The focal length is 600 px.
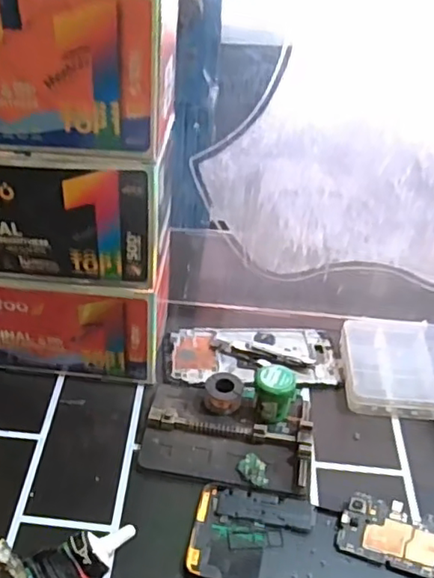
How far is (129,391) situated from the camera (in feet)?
1.643

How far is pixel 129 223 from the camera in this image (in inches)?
16.72

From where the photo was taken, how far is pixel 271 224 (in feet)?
1.752

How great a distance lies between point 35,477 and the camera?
1.377 feet

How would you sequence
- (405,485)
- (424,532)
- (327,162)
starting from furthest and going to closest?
(327,162), (405,485), (424,532)

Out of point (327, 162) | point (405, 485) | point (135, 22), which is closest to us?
point (135, 22)

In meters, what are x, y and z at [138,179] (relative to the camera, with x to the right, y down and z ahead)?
(-0.053, -0.069, 0.408)

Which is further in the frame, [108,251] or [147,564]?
[108,251]

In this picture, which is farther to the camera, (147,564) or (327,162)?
(327,162)

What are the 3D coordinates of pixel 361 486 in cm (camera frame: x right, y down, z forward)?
(10.6, 14.6, 43.9)

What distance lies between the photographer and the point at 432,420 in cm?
49.9

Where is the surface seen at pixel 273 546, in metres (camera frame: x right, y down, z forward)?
(0.039, 0.175, 0.391)

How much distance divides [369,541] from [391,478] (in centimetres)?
6.6

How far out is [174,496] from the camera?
415 millimetres

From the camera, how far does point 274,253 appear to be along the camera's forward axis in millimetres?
549

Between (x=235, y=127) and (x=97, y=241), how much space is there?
14.5 cm

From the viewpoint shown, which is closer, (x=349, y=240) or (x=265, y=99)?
(x=265, y=99)

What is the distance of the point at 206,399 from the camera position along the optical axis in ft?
1.608

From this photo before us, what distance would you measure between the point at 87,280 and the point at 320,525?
9.61 inches

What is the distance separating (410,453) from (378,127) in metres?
0.247

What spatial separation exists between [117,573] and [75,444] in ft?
0.380

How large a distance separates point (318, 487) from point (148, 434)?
0.134 meters

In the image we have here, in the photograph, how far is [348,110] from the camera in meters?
0.495
